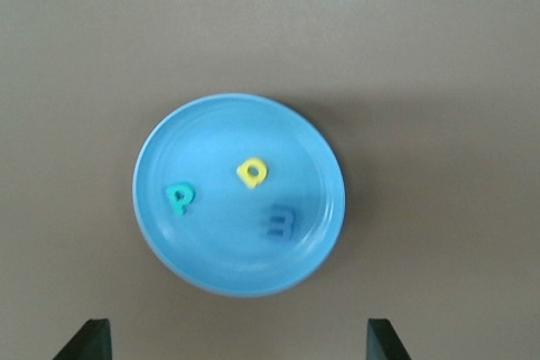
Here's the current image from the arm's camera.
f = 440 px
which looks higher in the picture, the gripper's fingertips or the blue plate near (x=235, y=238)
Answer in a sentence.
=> The blue plate near (x=235, y=238) is higher in the picture.
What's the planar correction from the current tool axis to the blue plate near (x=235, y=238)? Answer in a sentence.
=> To center the blue plate near (x=235, y=238) on the tool axis, the gripper moves 2.2 cm left and 3.5 cm down.
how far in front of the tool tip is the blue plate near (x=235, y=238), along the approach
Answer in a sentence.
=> In the pointing direction, the distance still to close between the jaws and the blue plate is 26.8 cm.
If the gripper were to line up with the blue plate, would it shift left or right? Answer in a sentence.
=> For alignment with the blue plate, the direction of travel is left.
